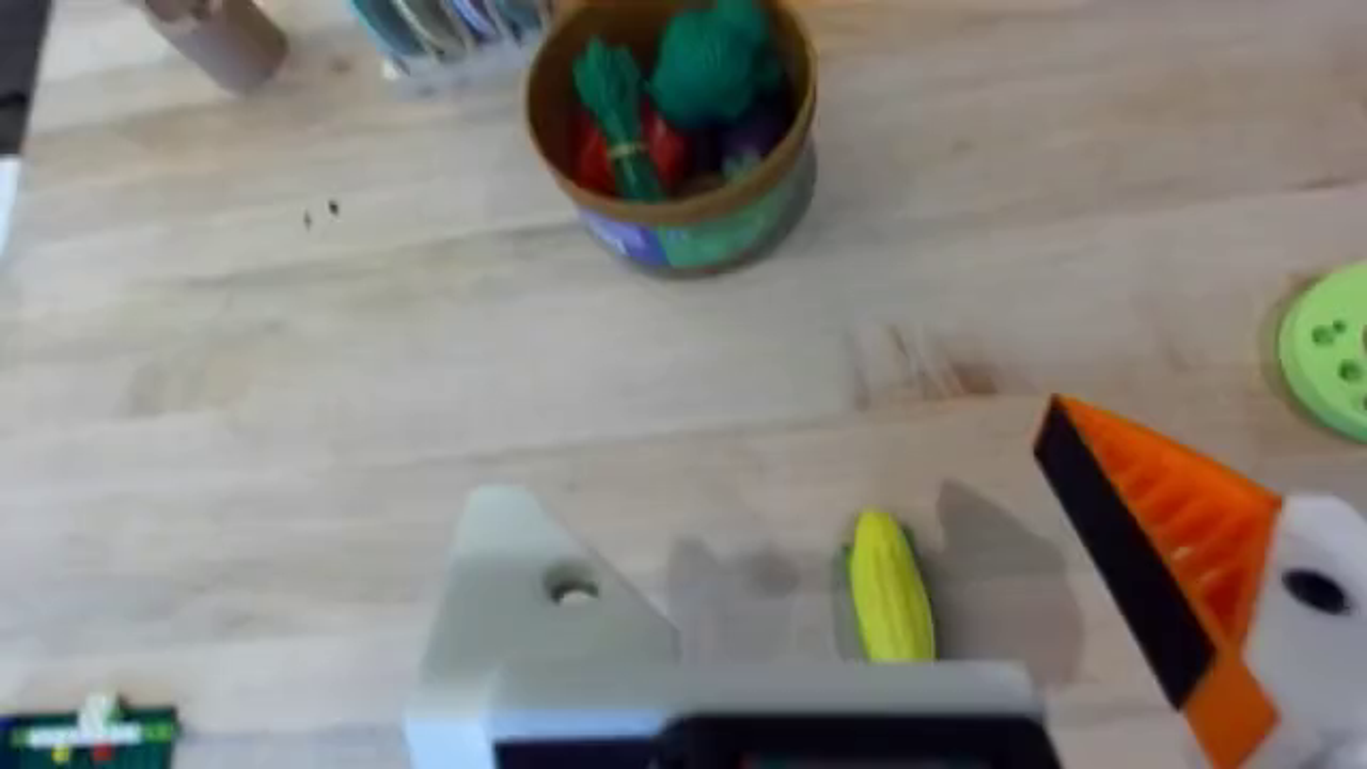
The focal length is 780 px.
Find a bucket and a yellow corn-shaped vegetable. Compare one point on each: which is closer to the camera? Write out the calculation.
Bucket: at (680, 129), depth ≈ 39.8 cm
Yellow corn-shaped vegetable: at (891, 588), depth ≈ 34.9 cm
Compare the depths: 34.9 < 39.8
Closer to the camera: yellow corn-shaped vegetable
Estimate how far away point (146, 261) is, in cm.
51.0
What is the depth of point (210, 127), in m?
0.535
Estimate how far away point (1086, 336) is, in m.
0.394
